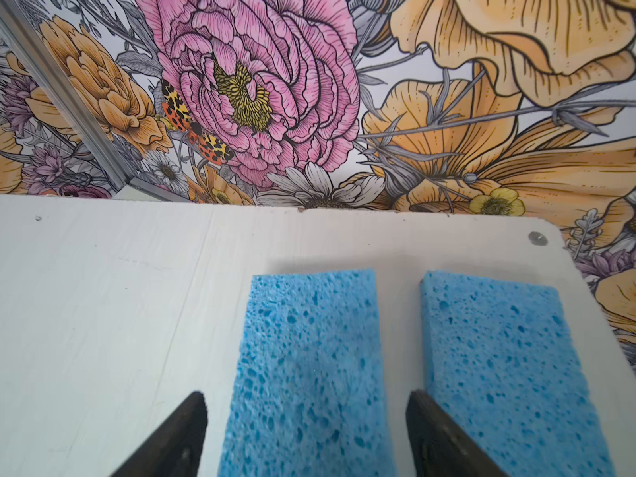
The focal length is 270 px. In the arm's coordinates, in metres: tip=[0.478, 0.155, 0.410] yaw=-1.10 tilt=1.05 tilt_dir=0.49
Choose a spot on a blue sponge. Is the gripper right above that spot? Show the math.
Blue sponge: at (307, 410)
Spot straight below the gripper: (306, 415)
Gap right in the picture ≈ 0.001 m
Gap up in the picture ≈ 0.002 m
Picture right, in the arm's axes = (cos(yaw), sin(yaw)) = (cos(-1.10), sin(-1.10)) = (0.454, -0.891)
Picture up, in the arm's axes = (-sin(yaw), cos(yaw)) = (0.891, 0.454)
Move = gap right × picture right + gap up × picture up = 0.001 × (0.454, -0.891) + 0.002 × (0.891, 0.454) = (0.002, 0.000) m
New position = tip + move = (0.478, 0.155) + (0.002, 0.000) = (0.480, 0.155) m
Distance to move = √(0.002² + 0.000²) = 0.002 m
Lined up (within 0.02 m)? 0.002 < 0.02, so yes
